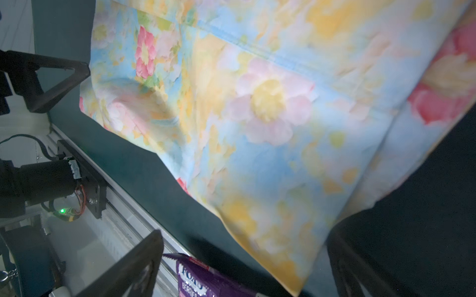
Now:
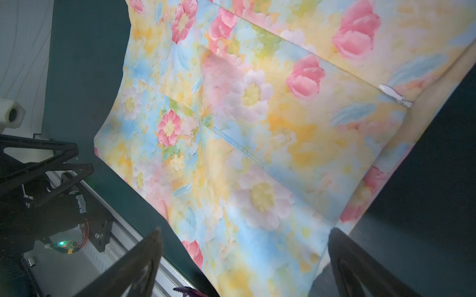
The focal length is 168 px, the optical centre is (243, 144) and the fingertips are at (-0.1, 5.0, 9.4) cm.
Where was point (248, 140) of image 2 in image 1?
[245, 27]
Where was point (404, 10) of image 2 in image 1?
out of view
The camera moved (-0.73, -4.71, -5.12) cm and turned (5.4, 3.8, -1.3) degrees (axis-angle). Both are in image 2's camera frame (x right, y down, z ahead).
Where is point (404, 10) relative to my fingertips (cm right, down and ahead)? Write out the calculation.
Same point in image 1: out of view, so can't triangulate
Depth by eye: about 10.9 cm
Right of the camera: about 10.5 cm
Down from the camera: about -8.3 cm
From the fingertips = (right, down, depth) - fingertips = (10.5, -8.3, 10.9) - (-0.1, 5.0, 9.4) = (10.6, -13.3, 1.5) cm
Would the fingertips close on that exact spot? no
